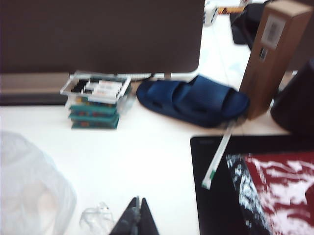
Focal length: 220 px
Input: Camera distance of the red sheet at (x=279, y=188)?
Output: The red sheet at (x=279, y=188) sits about 47.5 cm away.
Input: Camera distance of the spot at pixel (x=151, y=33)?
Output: The spot at pixel (x=151, y=33) sits about 63.9 cm away.
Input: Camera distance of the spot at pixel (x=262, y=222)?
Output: The spot at pixel (x=262, y=222) sits about 43.2 cm away.
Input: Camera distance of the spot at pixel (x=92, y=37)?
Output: The spot at pixel (x=92, y=37) sits about 65.3 cm away.
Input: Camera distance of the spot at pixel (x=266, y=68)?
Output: The spot at pixel (x=266, y=68) sits about 50.9 cm away.
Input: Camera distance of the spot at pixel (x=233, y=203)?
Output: The spot at pixel (x=233, y=203) sits about 46.1 cm away.
